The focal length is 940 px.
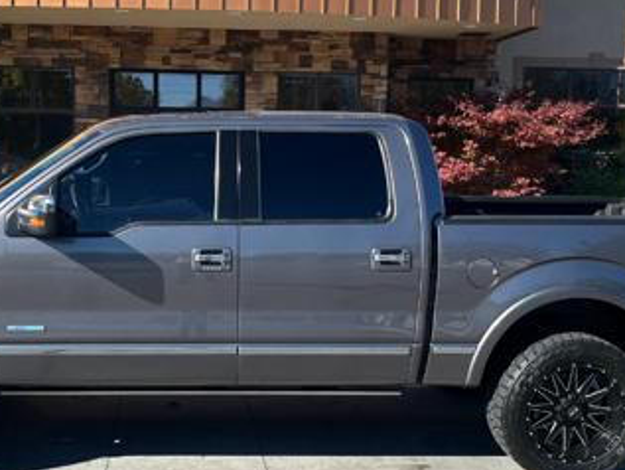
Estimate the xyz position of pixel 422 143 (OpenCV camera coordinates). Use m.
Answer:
(0.61, -0.50, 5.28)

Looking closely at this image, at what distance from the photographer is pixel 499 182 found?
13.4 m

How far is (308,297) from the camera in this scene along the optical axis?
16.3 feet

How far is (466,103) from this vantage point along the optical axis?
44.6 feet

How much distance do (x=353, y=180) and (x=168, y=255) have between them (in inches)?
43.0

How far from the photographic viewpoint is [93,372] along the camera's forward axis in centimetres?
490

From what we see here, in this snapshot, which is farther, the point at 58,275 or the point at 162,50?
the point at 162,50

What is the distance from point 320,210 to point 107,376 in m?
1.44

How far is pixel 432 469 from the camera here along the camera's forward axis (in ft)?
17.9

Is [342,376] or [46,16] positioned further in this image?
[46,16]

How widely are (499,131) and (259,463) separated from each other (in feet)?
29.0

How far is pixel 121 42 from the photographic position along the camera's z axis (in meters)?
13.8

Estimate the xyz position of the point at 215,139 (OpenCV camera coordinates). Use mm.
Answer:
(-528, -520, 5117)

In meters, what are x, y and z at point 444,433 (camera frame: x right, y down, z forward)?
(0.85, 1.28, 6.14)

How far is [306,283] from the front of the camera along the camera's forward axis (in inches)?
195

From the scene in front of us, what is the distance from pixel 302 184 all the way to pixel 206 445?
1.77 metres

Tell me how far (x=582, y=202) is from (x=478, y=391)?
148 cm

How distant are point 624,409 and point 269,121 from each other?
2491 millimetres

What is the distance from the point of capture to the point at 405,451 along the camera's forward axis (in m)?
5.76

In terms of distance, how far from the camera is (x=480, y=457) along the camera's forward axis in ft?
18.8
